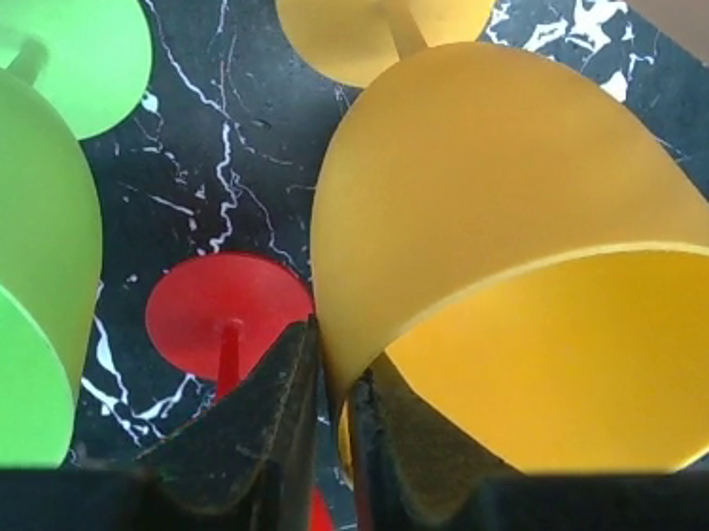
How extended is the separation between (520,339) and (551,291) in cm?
1.4

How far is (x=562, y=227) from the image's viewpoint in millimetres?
105

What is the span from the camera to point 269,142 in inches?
11.08

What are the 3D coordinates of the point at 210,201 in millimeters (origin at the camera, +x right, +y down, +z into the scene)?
(-57, -26, 294)

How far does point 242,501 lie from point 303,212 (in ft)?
0.799

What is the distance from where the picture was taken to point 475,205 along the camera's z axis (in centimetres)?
11.3

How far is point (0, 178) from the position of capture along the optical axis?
0.124 meters

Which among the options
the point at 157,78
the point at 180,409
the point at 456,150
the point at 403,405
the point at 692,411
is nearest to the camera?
the point at 403,405

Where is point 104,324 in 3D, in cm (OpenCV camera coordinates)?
(-11.0, 2.6, 32.5)

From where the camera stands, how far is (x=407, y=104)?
139 millimetres

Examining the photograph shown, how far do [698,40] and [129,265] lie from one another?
0.869 feet

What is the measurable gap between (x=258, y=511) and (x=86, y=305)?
8.2cm

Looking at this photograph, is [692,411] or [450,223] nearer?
[450,223]

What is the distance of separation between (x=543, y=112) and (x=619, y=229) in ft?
0.103

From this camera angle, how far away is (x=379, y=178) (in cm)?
13.0

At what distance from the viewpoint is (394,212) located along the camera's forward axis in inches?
4.81

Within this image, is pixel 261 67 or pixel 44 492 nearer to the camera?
pixel 44 492

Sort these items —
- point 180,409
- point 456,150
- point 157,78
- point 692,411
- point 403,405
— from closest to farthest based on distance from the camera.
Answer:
point 403,405, point 456,150, point 692,411, point 157,78, point 180,409

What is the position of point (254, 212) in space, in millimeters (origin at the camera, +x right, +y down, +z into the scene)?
(-40, -21, 299)

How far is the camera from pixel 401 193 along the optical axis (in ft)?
0.405

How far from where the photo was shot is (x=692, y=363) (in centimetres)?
15.0

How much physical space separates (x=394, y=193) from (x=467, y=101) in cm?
2.3

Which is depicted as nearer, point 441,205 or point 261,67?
point 441,205
